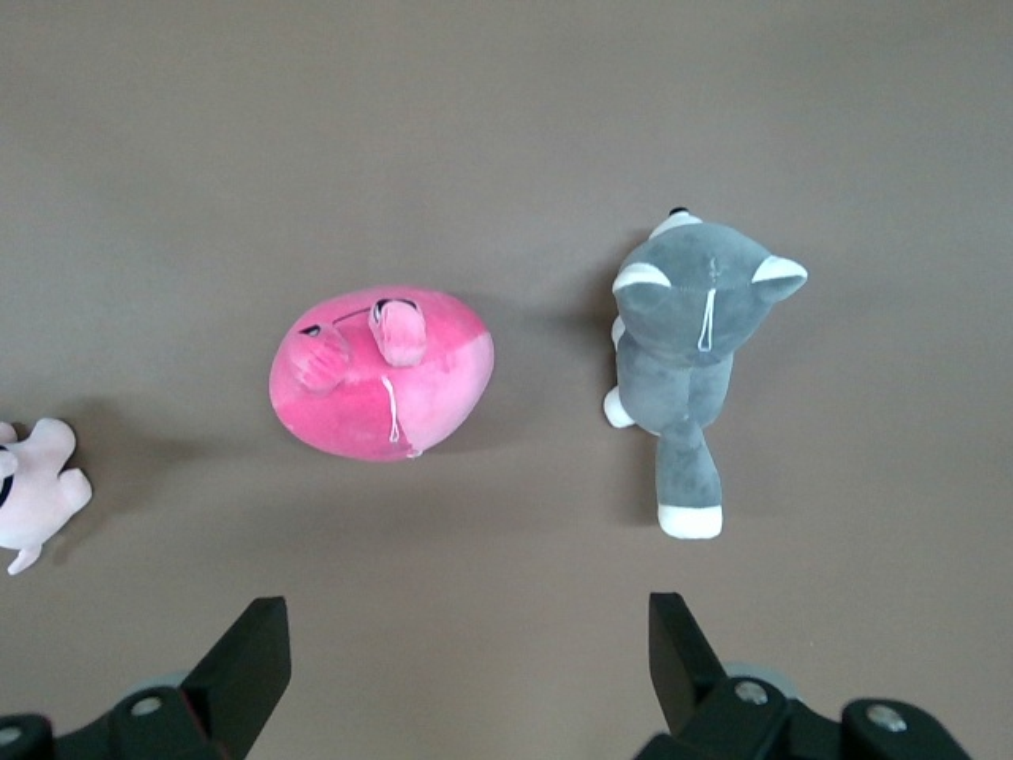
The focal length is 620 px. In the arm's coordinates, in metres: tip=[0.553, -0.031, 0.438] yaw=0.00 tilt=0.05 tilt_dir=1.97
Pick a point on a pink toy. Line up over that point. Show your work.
Pink toy: pixel (382, 371)
Where the gripper would land: (503, 410)
Error right in the image ≈ -0.083 m
Error up in the image ≈ 0.049 m
Image right, in the arm's axes = (cos(yaw), sin(yaw)) = (cos(0.00), sin(0.00)) = (1.000, 0.000)
Image up, in the arm's axes = (-sin(yaw), cos(yaw)) = (0.000, 1.000)
Move = error right * image right + error up * image up = -0.083 * (1.000, 0.000) + 0.049 * (0.000, 1.000) = (-0.083, 0.049) m
New position = tip + move = (0.553, -0.031) + (-0.083, 0.049) = (0.470, 0.018) m
Distance to move = sqrt((-0.083)^2 + 0.049^2) = 0.096 m
Lined up before the move (within 0.02 m)? 0.096 >= 0.02, so no
